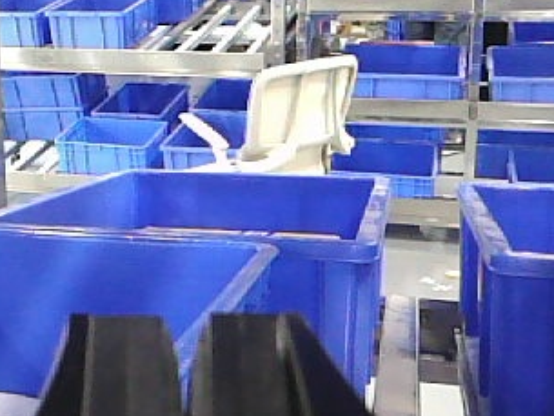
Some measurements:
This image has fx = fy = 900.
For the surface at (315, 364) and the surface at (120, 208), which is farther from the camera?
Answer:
the surface at (120, 208)
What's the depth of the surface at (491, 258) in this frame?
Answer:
702 mm
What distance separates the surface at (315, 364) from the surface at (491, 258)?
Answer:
615 mm
